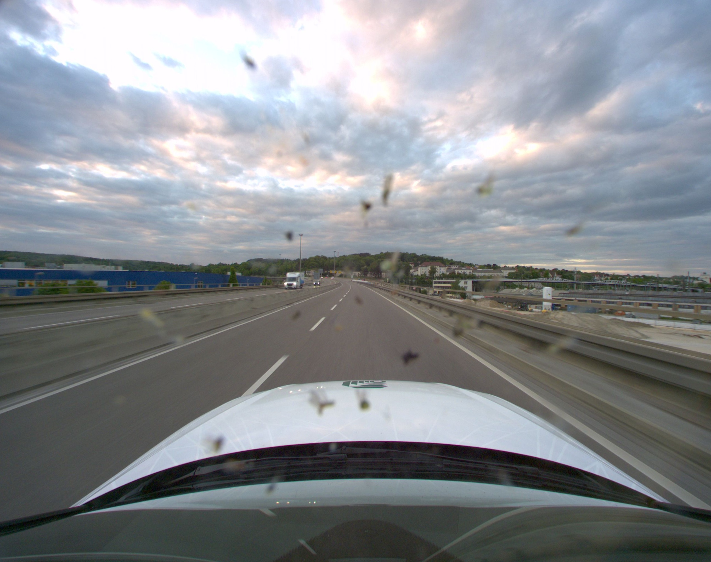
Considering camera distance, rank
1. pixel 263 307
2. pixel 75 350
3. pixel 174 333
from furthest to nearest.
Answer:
pixel 263 307 → pixel 174 333 → pixel 75 350

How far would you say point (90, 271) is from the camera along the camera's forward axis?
259 ft

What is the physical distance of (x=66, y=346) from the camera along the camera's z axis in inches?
198

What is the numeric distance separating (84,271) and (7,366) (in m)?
106

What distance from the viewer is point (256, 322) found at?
10359 mm

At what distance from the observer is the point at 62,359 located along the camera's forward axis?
16.1ft

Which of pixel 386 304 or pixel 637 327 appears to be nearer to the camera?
pixel 386 304

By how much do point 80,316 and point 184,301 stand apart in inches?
359

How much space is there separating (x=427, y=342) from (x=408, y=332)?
56.0 inches

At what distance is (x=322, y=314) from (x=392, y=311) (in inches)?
135

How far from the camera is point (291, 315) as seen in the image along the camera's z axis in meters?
12.1

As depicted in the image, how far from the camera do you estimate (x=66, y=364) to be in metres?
4.73

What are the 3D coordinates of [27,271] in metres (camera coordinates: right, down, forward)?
(-95.35, -2.14, 76.25)

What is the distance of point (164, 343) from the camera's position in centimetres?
661

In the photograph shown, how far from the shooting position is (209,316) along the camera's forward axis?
9784mm

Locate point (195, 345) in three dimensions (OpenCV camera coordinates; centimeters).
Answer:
(-410, 161, 663)

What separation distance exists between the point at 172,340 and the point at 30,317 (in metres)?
9.91

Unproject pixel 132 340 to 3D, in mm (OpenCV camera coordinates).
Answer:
(-5482, 1443, 6403)

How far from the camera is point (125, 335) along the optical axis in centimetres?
629

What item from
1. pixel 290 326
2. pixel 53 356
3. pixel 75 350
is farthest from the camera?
pixel 290 326

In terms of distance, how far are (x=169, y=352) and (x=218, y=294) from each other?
23.5m

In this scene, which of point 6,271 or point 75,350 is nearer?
point 75,350

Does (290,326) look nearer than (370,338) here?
No
